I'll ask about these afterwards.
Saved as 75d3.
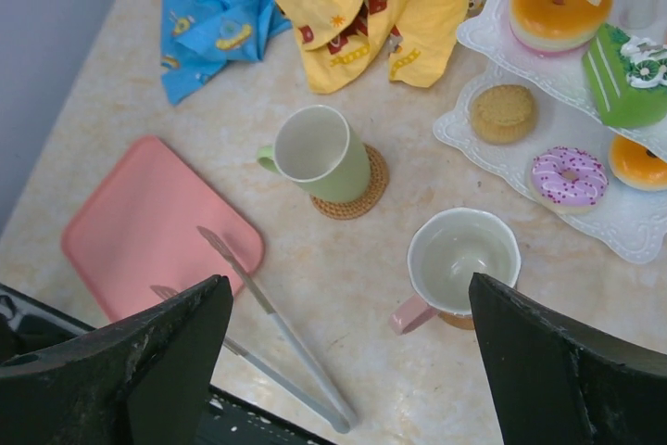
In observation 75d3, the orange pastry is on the right.
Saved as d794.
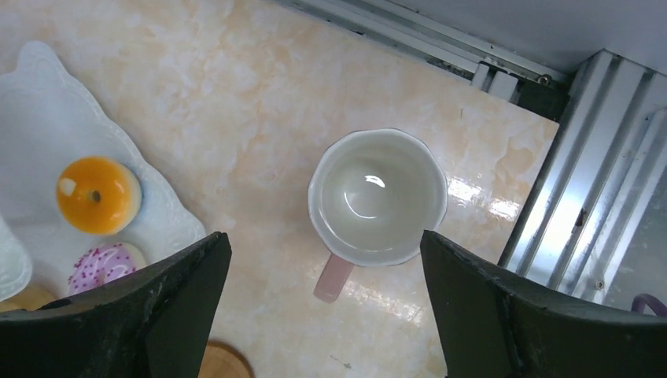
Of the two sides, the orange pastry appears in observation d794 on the left.
